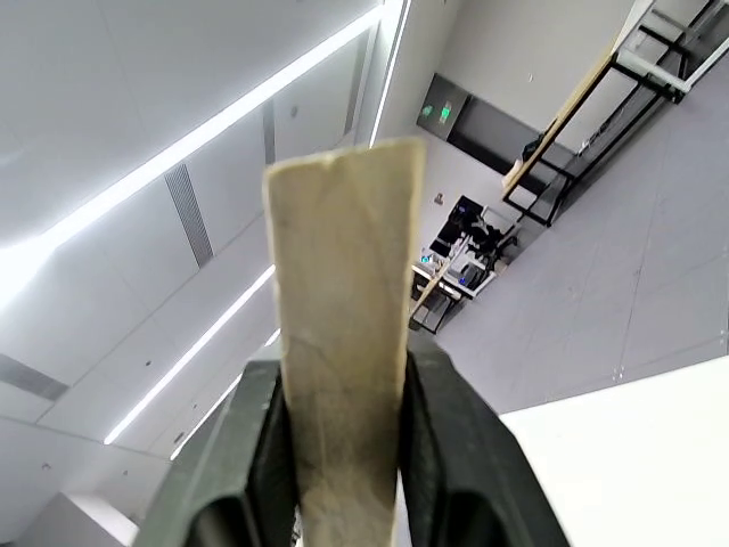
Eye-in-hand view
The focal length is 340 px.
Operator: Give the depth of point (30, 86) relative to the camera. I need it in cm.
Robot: Roughly 131.3 centimetres.
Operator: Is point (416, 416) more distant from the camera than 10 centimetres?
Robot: No.
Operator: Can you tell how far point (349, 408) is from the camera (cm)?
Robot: Roughly 7.1 centimetres.
